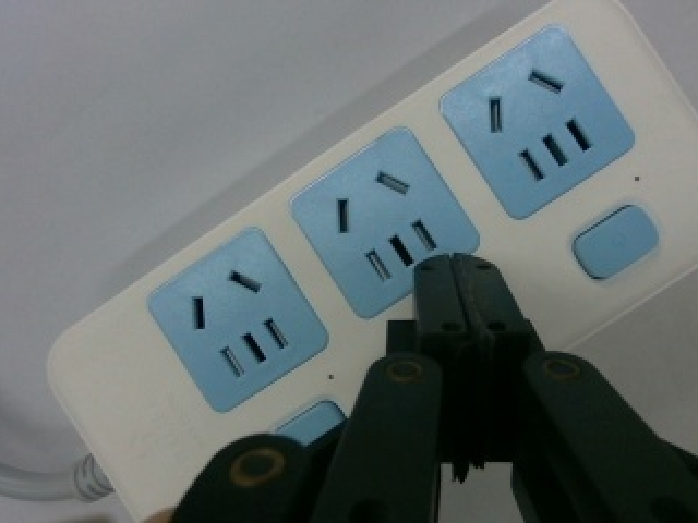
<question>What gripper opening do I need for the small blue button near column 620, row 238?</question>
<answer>1.1 cm</answer>
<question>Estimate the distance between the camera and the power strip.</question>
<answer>10.9 cm</answer>
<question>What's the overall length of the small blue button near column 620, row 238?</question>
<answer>1.8 cm</answer>
